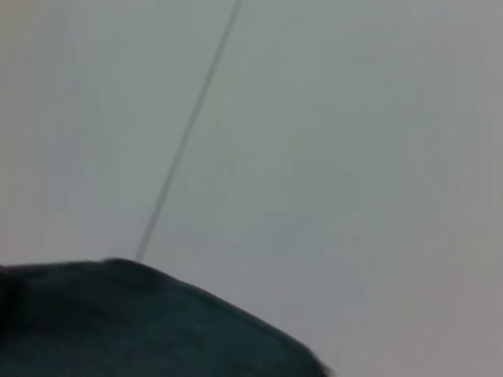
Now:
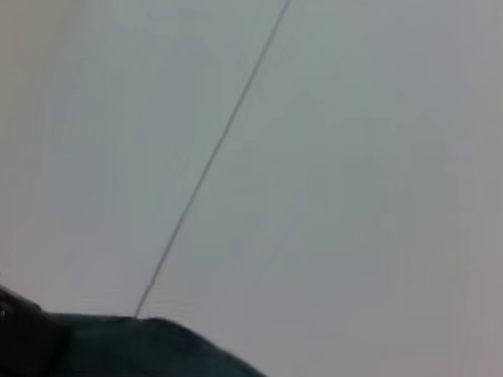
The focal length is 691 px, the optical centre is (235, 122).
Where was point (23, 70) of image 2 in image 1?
out of view
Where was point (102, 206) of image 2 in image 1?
[92, 166]
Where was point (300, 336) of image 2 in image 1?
[300, 273]
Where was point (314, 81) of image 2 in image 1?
[293, 16]
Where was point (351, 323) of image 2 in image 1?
[349, 255]
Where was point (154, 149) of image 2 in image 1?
[138, 103]
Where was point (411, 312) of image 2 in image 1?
[409, 238]
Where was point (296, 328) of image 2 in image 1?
[295, 266]
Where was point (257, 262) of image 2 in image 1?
[251, 205]
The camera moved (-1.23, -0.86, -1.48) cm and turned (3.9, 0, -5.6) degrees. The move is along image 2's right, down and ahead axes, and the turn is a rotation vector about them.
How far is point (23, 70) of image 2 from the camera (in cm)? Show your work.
Match in image 1: out of view, so can't triangulate
Depth ≈ 85.1 cm
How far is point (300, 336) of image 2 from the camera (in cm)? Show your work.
Match in image 1: (300, 273)
Lens distortion: small
Without the rotation = (300, 273) rotated by (-3.9, 0, 5.6) degrees = (284, 329)
Disparity in x = 284 - 300 = -16 px
Pixels from centre = 284 - 235 = 49 px
Depth = (focal length × move right - pixels from centre × move ahead) / disparity = (691 × (-1.23) - 49 × (-1.48)) / (-16) = (-849.93 - (-72.52)) / (-16) = -777.41 / (-16) = 48.6 cm
